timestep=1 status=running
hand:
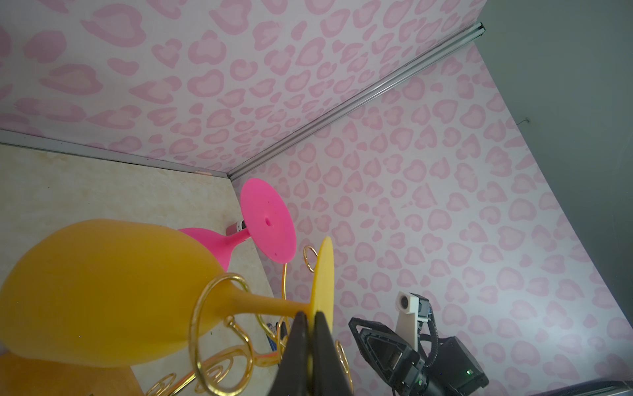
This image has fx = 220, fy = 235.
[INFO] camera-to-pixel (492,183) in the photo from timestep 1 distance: 69.6 centimeters.
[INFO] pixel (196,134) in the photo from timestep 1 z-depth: 57.0 centimeters.
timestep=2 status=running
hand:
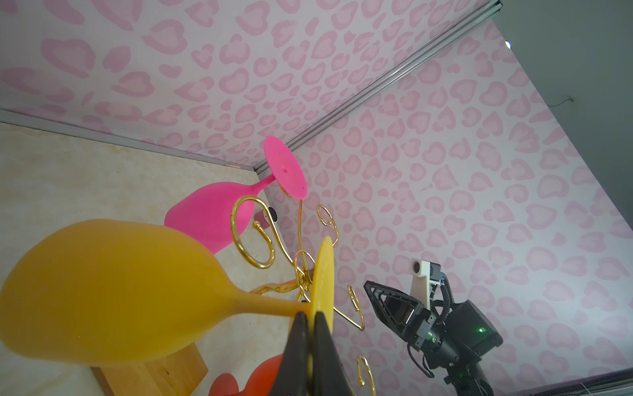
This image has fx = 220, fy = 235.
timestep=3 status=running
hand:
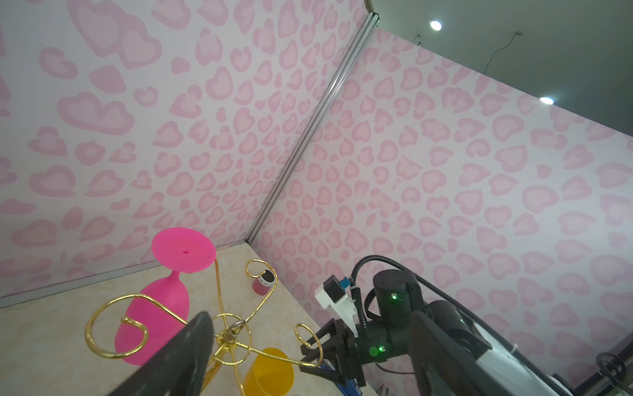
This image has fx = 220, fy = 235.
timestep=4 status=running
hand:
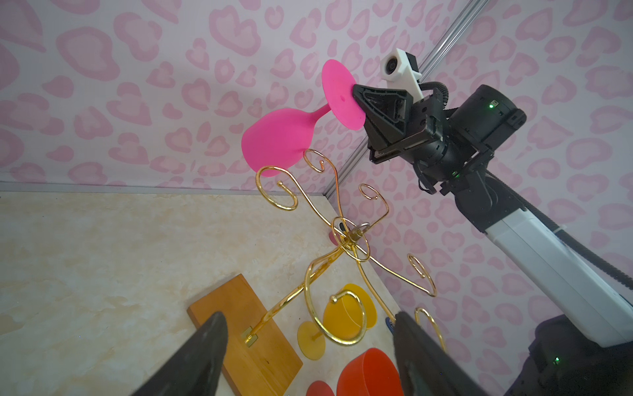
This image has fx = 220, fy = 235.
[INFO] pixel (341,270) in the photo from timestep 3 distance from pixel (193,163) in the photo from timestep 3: 61.2 centimeters.
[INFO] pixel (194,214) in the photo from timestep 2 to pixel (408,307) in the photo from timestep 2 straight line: 37.9 centimeters.
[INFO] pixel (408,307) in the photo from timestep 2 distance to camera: 39.6 centimeters.
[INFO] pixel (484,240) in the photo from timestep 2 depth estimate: 70.4 centimeters.
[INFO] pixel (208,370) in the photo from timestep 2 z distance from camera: 42.2 centimeters.
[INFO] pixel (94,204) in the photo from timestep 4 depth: 43.2 centimeters.
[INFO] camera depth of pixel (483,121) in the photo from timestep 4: 28.8 centimeters.
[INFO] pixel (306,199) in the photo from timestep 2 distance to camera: 91.5 centimeters.
